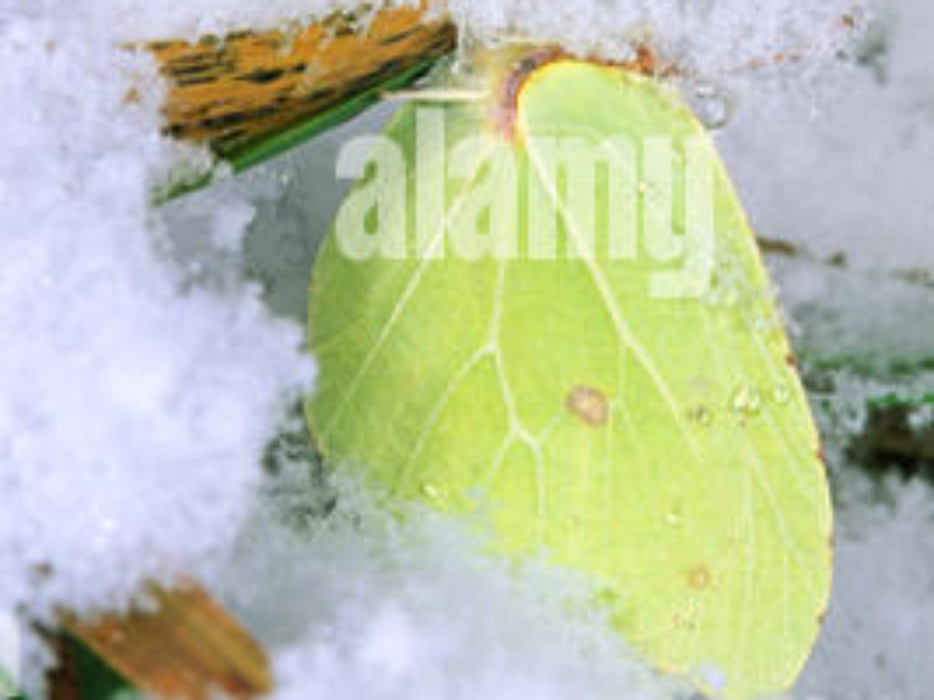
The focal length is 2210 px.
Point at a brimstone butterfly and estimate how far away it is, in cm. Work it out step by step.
Position in the image: (582, 362)
Endpoints: (414, 103), (792, 677)
Size in the image = √((792 − 414)² + (677 − 103)²) = 687 px
Real size ≈ 3.2 cm
Depth = focal length × real size ÷ size in the image = 2210 × 3.2 ÷ 687 = 10.3 cm
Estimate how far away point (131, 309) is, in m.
0.102
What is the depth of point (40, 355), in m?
0.100
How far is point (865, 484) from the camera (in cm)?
13.2
